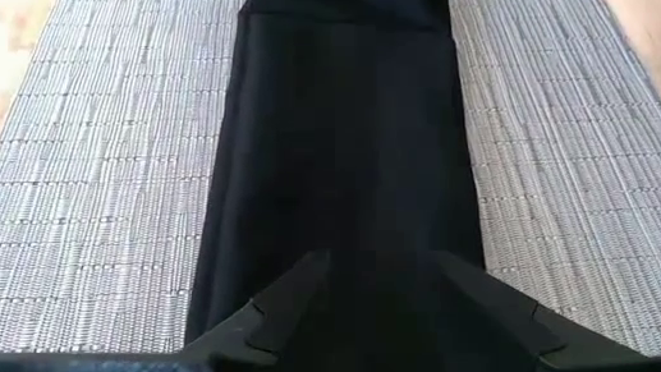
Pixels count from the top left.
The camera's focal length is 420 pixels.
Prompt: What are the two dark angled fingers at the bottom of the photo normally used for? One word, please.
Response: Gripping

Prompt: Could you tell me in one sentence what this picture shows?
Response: A piece of black fabric, apparently folded, lies on a grey woven mat, with the dark fingers of a gripper reaching in from the bottom of the view.

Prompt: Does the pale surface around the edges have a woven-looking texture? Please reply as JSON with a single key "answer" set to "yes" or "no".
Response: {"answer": "yes"}

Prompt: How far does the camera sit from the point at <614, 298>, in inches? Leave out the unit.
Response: 7.0

